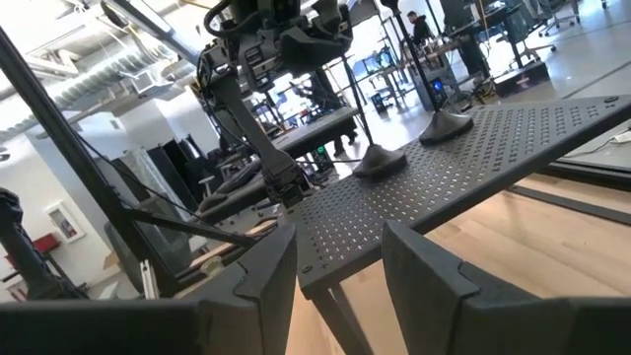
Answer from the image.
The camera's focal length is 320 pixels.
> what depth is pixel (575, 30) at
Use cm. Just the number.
452.8
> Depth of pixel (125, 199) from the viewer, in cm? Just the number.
71.2
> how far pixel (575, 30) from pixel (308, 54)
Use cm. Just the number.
592.1
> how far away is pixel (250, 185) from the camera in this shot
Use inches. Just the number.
49.2
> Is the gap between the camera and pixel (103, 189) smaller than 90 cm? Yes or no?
Yes.
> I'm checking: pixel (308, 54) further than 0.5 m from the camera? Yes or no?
No.
